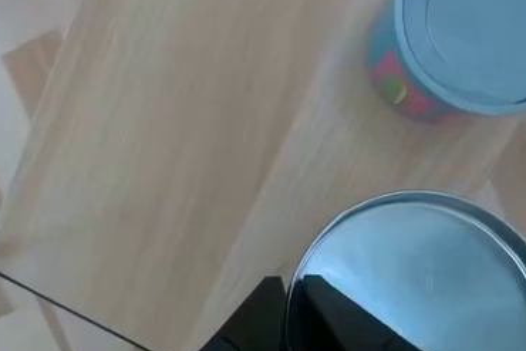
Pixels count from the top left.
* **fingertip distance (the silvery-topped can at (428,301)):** 41 millimeters.
